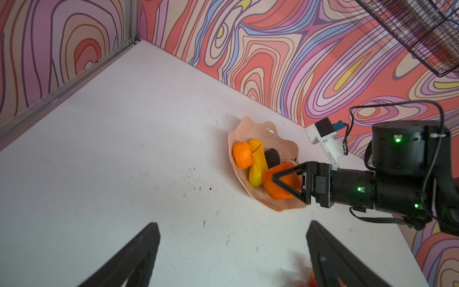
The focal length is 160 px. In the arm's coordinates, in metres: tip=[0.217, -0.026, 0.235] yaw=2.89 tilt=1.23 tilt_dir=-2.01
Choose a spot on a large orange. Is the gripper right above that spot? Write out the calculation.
Large orange: pixel (243, 154)
Where the gripper would land: (159, 269)
Error right in the image ≈ 0.119 m
Error up in the image ≈ 0.197 m
Image right, in the arm's axes = (cos(yaw), sin(yaw)) = (cos(2.89), sin(2.89)) = (-0.969, 0.249)
Image up, in the arm's axes = (-sin(yaw), cos(yaw)) = (-0.249, -0.969)
Move = error right × image right + error up × image up = 0.119 × (-0.969, 0.249) + 0.197 × (-0.249, -0.969) = (-0.164, -0.161) m
Goal = tip + move = (0.217, -0.026) + (-0.164, -0.161) = (0.053, -0.187) m
Distance to move = √((-0.164)² + (-0.161)²) = 0.230 m
Lined up (within 0.02 m)? 0.230 ≥ 0.02, so no
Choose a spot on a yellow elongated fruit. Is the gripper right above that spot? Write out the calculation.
Yellow elongated fruit: pixel (259, 168)
Where the gripper would land: (159, 269)
Error right in the image ≈ 0.165 m
Error up in the image ≈ 0.180 m
Image right, in the arm's axes = (cos(yaw), sin(yaw)) = (cos(2.89), sin(2.89)) = (-0.969, 0.249)
Image up, in the arm's axes = (-sin(yaw), cos(yaw)) = (-0.249, -0.969)
Move = error right × image right + error up × image up = 0.165 × (-0.969, 0.249) + 0.180 × (-0.249, -0.969) = (-0.205, -0.133) m
Goal = tip + move = (0.217, -0.026) + (-0.205, -0.133) = (0.012, -0.159) m
Distance to move = √((-0.205)² + (-0.133)²) = 0.244 m
Lined up (within 0.02 m)? 0.244 ≥ 0.02, so no
